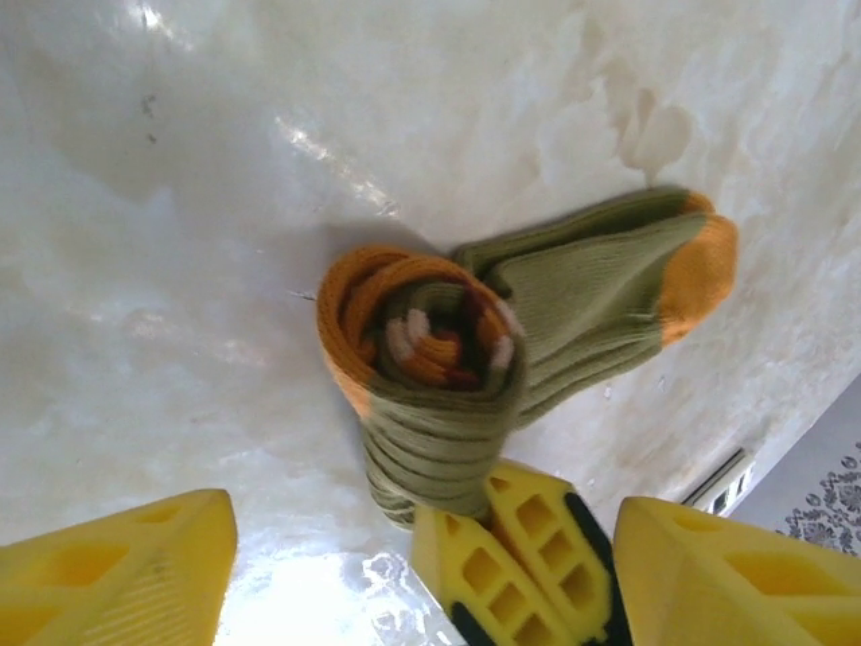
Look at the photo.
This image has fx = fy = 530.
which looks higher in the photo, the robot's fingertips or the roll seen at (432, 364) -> the roll seen at (432, 364)
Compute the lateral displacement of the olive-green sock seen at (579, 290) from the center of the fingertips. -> right 5.2 centimetres
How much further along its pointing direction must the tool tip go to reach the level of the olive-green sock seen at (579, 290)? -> approx. 9.9 centimetres
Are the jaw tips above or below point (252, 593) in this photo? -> above
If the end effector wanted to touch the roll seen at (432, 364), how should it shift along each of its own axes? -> right 0.2 centimetres, then up 0.4 centimetres, then forward 4.8 centimetres
